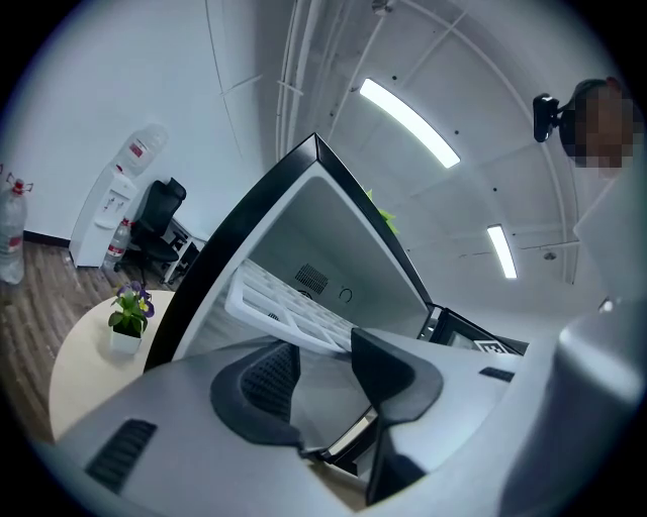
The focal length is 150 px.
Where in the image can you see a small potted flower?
[127, 318]

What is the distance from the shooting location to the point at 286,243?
0.33 meters

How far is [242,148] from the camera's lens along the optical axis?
2.03 metres

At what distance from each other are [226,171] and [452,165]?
3.09m

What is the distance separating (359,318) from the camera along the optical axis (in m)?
0.42

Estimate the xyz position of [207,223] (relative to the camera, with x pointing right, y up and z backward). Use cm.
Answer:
(-216.7, 63.7, -242.5)

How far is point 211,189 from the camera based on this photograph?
2.03m

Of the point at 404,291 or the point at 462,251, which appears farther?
the point at 462,251

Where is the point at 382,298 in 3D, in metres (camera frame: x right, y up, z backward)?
(0.165, -0.115, -0.405)

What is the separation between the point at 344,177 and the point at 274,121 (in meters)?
3.24

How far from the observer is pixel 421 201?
2791mm

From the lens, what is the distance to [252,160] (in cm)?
245.4

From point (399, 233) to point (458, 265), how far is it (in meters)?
1.85

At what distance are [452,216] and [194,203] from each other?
4.65 m

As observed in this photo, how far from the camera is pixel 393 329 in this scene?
33.4 centimetres

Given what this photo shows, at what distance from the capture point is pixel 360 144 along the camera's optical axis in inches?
98.40

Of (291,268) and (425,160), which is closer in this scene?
(291,268)

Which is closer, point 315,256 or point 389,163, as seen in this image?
point 315,256
